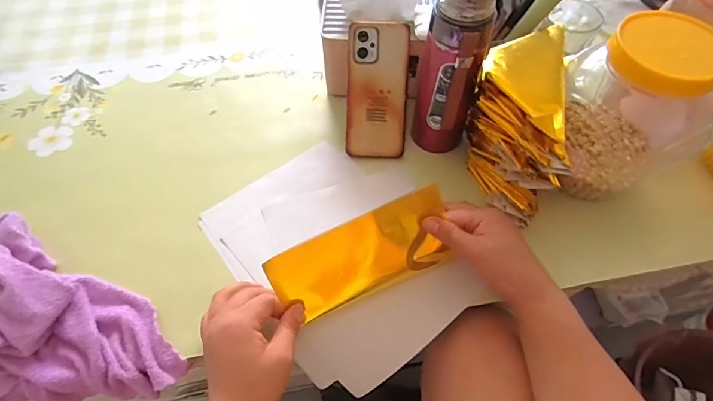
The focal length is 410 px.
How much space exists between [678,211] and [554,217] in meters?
0.134

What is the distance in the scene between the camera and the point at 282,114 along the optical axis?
59.1 cm

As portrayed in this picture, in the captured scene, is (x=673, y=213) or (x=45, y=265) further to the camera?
(x=673, y=213)

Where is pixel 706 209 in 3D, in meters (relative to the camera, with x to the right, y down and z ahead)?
(0.414, 0.011, 0.494)

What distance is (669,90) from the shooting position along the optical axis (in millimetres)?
354

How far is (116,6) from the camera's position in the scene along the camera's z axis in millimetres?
728

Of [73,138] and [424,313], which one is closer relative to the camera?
[424,313]

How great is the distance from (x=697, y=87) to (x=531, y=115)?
0.127 metres

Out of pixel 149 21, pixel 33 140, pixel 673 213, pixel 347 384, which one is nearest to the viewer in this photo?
pixel 347 384

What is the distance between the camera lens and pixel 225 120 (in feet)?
1.928

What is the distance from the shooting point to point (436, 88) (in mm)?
461

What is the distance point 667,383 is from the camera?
2.263 ft

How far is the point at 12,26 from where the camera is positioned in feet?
2.335

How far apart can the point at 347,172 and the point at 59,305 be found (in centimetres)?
33.9

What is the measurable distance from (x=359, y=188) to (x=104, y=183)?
0.336 m

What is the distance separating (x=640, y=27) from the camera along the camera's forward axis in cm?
38.3

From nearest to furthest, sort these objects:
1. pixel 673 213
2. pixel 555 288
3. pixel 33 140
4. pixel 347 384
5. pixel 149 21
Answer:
1. pixel 555 288
2. pixel 347 384
3. pixel 673 213
4. pixel 33 140
5. pixel 149 21

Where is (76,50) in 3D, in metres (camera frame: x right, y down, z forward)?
(-0.457, -0.244, 0.667)

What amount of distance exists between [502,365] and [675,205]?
30.5 centimetres

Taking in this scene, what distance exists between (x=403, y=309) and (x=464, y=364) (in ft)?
0.262

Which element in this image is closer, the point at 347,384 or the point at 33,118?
the point at 347,384

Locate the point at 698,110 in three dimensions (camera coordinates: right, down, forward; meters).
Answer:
(0.333, -0.088, 0.405)

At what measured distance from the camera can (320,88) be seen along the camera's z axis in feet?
1.996
